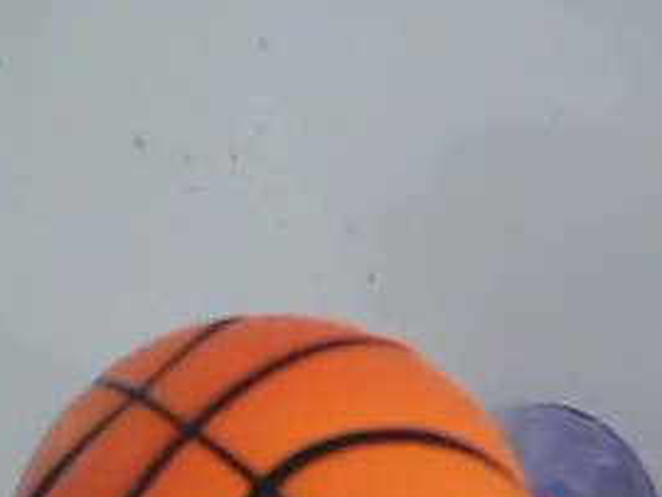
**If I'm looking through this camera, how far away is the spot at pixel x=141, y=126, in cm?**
33.3

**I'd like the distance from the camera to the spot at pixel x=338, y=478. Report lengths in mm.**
104

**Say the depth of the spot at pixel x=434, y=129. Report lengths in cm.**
26.1

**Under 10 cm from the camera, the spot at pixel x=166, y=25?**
no

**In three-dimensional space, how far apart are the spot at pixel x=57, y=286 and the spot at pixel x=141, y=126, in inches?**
3.2

